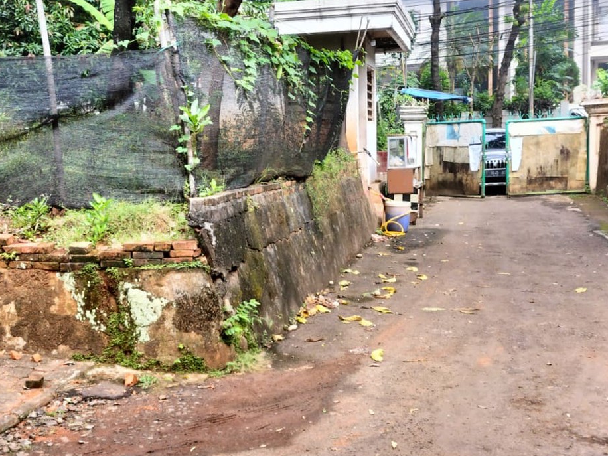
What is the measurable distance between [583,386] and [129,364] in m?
3.36

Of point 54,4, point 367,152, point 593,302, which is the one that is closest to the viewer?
point 593,302

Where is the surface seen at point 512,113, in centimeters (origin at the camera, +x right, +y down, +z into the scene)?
(1106, -615, 4049)

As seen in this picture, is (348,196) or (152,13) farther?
(348,196)

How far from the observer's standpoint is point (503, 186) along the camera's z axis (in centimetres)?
2160

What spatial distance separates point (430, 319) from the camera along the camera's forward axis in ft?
24.9

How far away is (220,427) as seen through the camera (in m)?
4.66

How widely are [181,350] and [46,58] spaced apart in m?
2.68

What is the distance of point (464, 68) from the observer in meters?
43.4

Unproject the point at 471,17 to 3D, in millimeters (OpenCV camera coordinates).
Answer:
(10466, -13255, 47378)

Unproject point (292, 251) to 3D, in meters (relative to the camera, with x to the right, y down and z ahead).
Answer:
(-0.13, 0.26, 7.93)

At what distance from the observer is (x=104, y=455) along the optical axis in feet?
13.8

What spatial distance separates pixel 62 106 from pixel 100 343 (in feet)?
6.69

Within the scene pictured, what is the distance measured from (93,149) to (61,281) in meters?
1.19

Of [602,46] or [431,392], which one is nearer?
[431,392]

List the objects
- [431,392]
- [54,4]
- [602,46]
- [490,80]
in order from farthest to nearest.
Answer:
[602,46]
[490,80]
[54,4]
[431,392]

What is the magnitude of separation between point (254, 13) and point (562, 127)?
464 inches

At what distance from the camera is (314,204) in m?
9.30

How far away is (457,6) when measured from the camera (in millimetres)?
57473

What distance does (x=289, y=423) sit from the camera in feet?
15.6

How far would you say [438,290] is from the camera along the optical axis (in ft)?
29.4

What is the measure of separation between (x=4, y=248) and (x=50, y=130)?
1107mm

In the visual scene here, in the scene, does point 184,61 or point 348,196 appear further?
point 348,196
